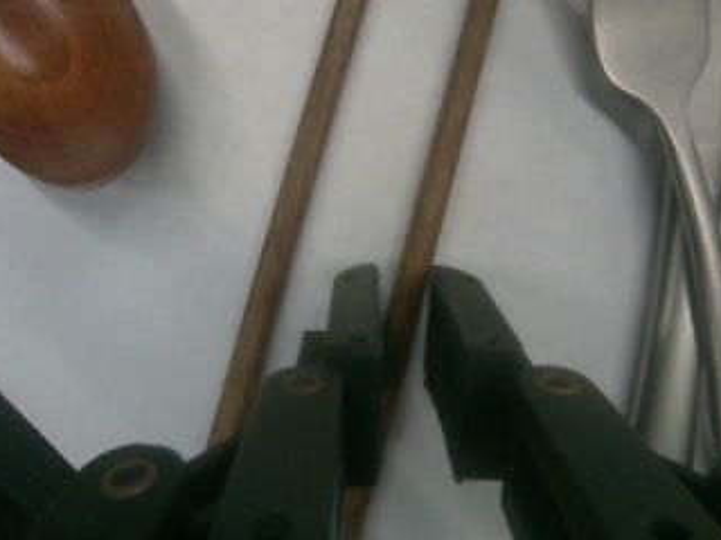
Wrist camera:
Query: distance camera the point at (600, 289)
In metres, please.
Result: Approx. 0.109 m.
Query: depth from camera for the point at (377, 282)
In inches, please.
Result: Approx. 3.5 in.
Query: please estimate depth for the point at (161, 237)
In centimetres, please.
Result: Approx. 11.2 cm.
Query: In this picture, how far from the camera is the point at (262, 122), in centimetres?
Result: Approx. 11.0 cm.
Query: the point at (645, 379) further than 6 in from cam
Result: No.
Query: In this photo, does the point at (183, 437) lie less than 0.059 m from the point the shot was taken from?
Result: No.
